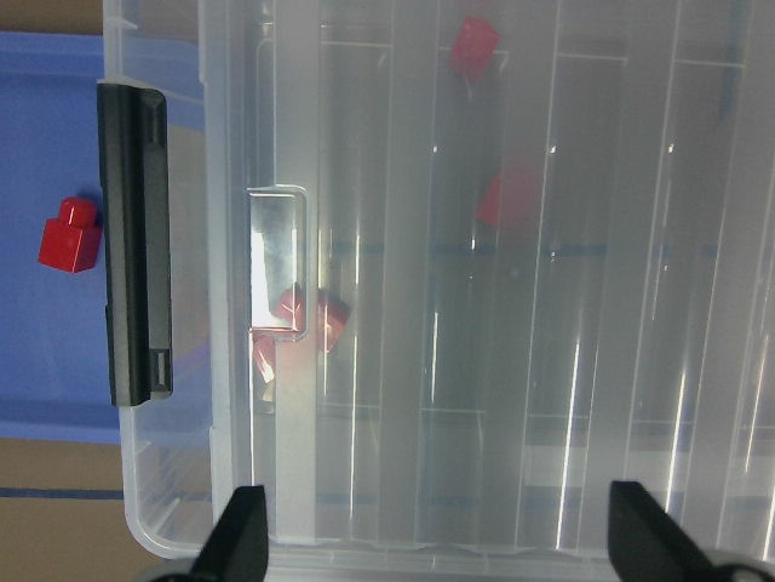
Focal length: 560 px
Question: What's the approach-axis offset to the red block near 70,235 from the fingertips, in metres?
Answer: About 0.305 meters

Question: In gripper terms, how much left/right and up/down until the tool tip points at the red block near 70,235, in metres?
Answer: 0.276 meters to the left; 0.070 meters up

